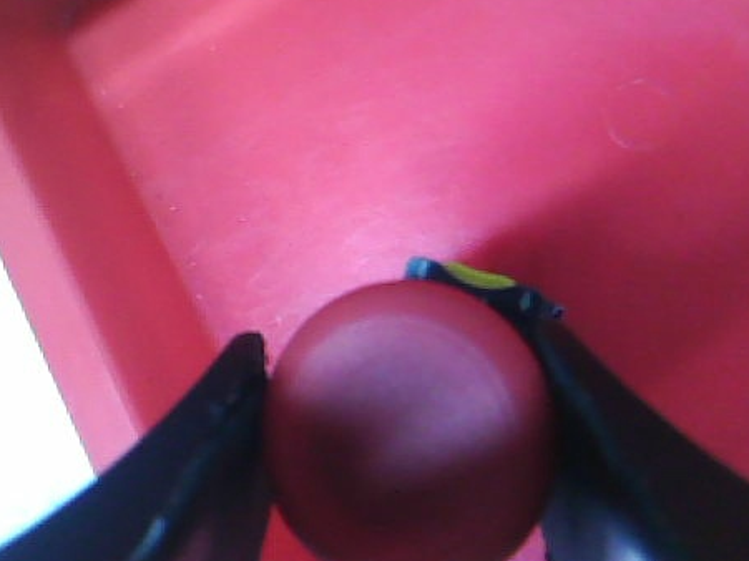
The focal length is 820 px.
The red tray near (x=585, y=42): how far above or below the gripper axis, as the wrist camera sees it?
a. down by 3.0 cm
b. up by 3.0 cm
b.
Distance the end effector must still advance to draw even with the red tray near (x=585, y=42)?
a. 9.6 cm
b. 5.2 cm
a.
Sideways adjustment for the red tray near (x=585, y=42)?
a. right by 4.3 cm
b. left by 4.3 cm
a.
